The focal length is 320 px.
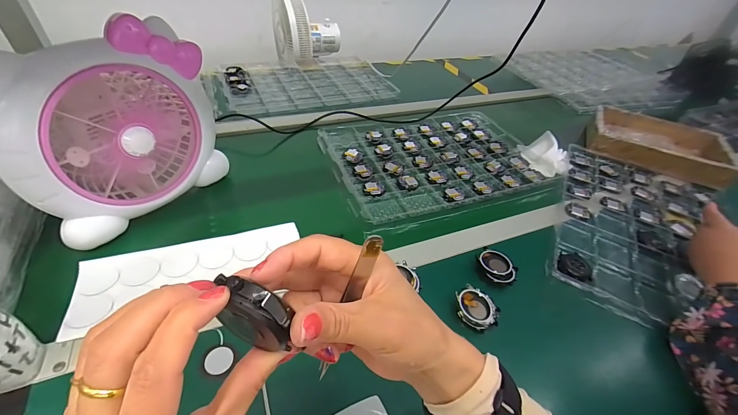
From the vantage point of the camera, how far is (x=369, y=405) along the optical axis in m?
0.34

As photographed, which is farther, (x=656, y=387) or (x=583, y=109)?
(x=583, y=109)

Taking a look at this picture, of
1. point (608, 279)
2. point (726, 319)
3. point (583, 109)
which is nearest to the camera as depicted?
point (726, 319)

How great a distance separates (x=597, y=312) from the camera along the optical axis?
0.46 metres

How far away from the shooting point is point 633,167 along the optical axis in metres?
0.71

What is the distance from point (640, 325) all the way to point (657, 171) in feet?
1.47

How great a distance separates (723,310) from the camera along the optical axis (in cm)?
39.3

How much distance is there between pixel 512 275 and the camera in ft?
1.51

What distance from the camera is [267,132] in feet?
2.35

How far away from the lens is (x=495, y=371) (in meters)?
0.22

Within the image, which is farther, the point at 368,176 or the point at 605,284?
the point at 368,176

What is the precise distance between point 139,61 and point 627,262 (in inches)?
30.51

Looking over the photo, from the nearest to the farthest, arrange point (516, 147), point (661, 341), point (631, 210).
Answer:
point (661, 341), point (631, 210), point (516, 147)

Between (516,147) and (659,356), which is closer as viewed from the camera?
(659,356)

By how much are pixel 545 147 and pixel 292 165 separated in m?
0.55

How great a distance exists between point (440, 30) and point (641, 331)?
146.6 centimetres

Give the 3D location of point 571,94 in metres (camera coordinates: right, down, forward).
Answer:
(0.600, -0.334, 0.959)

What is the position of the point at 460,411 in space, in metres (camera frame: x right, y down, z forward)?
(0.059, 0.131, 0.209)

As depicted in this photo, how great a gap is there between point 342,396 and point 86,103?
0.52 m

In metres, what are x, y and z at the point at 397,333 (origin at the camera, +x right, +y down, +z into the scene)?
(0.015, 0.066, 0.170)

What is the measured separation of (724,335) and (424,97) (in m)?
0.76

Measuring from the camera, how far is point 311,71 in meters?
0.96

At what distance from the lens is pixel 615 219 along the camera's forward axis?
0.62 m
